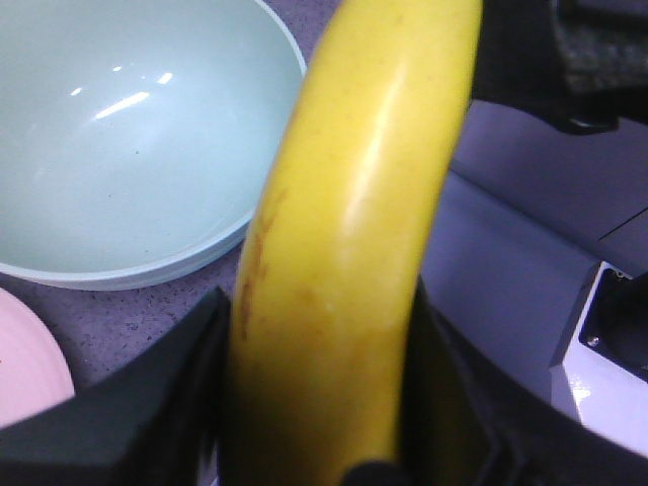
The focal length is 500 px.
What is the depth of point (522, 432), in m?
0.071
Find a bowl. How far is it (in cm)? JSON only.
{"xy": [147, 108], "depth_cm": 33.7}
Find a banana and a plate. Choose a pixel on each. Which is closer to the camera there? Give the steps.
Banana: at (334, 248), depth ≈ 9.4 cm
Plate: at (34, 374), depth ≈ 25.7 cm
Depths: 9.4 < 25.7
Answer: banana
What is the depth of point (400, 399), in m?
0.105
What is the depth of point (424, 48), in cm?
10.2
